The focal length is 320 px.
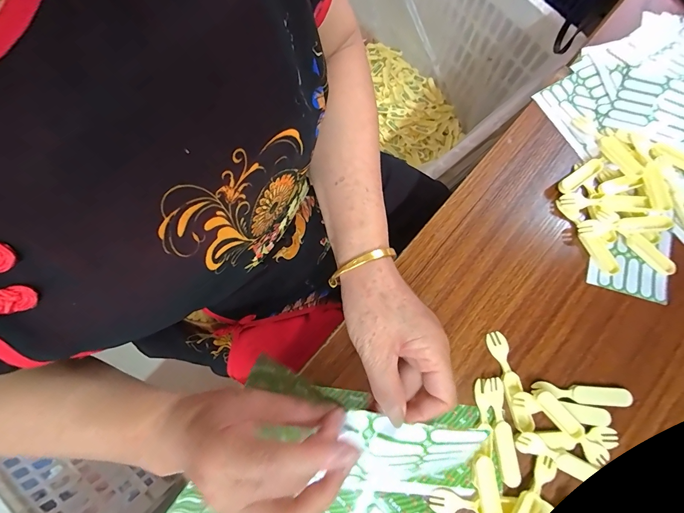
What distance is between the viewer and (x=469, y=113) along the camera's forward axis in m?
1.054

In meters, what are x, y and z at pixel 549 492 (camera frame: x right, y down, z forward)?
(0.214, 0.244, 0.334)

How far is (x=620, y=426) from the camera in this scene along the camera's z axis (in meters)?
0.345

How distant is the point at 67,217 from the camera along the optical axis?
15.7 centimetres

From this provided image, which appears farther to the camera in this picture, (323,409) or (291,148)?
(323,409)

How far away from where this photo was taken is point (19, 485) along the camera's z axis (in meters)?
0.623

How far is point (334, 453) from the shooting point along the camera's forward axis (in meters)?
0.186

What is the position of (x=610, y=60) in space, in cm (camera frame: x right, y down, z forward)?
(36.3, -26.5, 43.7)

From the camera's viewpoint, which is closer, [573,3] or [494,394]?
[494,394]

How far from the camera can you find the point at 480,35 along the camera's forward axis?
876 millimetres

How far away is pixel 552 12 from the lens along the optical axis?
0.720 m

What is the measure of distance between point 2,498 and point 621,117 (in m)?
1.164

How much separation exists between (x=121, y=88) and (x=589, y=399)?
48.0 cm

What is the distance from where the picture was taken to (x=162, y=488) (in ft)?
2.860

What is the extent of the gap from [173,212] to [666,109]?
578 millimetres

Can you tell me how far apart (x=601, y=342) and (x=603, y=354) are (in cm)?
1.4

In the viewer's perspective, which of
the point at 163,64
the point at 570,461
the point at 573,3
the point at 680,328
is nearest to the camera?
the point at 163,64

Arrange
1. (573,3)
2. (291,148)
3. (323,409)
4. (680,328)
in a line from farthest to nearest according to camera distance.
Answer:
(573,3) → (680,328) → (323,409) → (291,148)

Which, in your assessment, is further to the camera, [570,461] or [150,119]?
[570,461]

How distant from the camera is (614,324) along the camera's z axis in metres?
0.374

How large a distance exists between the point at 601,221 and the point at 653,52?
264 millimetres

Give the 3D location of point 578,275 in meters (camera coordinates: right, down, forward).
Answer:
(0.282, 0.022, 0.386)

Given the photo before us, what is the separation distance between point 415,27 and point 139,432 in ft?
3.947
